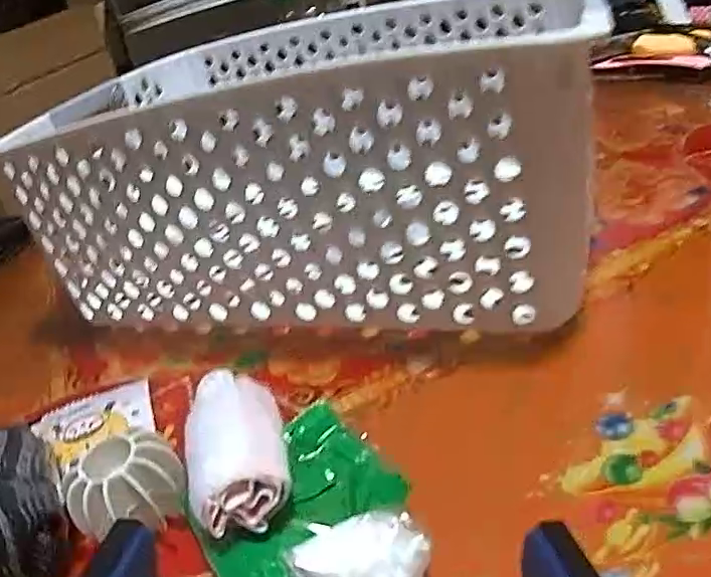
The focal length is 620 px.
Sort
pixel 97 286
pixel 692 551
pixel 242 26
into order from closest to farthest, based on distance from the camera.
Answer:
pixel 692 551 → pixel 97 286 → pixel 242 26

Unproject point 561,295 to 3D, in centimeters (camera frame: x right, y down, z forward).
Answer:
(7.8, 0.1, 22.7)

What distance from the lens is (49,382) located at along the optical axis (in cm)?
31.0

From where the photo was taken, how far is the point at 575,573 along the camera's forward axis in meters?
0.091

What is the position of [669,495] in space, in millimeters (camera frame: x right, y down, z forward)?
(99, 62, 168)

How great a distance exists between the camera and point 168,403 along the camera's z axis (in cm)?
26.8

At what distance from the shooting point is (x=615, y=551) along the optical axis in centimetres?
15.7

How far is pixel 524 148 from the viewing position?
0.190 m

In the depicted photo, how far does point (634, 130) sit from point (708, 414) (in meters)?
0.318

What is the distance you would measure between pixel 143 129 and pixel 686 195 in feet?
0.988

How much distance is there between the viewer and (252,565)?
6.39 inches

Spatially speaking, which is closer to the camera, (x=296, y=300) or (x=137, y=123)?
(x=137, y=123)

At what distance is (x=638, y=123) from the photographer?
0.456 metres

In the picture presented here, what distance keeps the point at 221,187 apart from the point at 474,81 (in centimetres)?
10.3

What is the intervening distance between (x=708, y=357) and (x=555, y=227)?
84mm

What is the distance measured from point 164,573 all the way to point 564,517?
133mm

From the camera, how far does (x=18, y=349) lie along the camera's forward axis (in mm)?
354

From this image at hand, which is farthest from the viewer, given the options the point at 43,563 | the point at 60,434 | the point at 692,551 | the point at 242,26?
the point at 242,26

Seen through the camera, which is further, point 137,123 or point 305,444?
point 137,123

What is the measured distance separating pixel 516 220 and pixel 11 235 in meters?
0.479

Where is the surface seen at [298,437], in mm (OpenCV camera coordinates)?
(-20, 52, 209)

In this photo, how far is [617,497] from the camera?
17.3 cm

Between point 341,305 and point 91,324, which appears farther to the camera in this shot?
point 91,324
